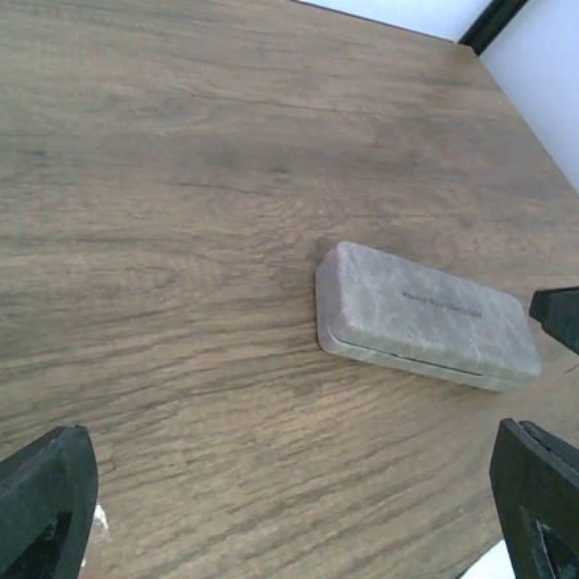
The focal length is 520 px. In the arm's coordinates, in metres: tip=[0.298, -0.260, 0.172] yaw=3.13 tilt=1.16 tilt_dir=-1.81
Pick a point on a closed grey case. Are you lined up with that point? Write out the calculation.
Closed grey case: at (425, 314)
Going straight down, the gripper lands at: (109, 570)
Error right in the image ≈ 0.158 m
Error up in the image ≈ 0.147 m
Image right, in the arm's axes = (cos(yaw), sin(yaw)) = (cos(3.13), sin(3.13)) = (-1.000, 0.012)
Image up, in the arm's axes = (-sin(yaw), cos(yaw)) = (-0.012, -1.000)
Move = error right × image right + error up × image up = 0.158 × (-1.000, 0.012) + 0.147 × (-0.012, -1.000) = (-0.160, -0.145) m
Goal = tip + move = (0.298, -0.260) + (-0.160, -0.145) = (0.138, -0.405) m
Length of the move = √((-0.160)² + (-0.145)²) = 0.216 m
Lined up (within 0.02 m)? 0.216 ≥ 0.02, so no
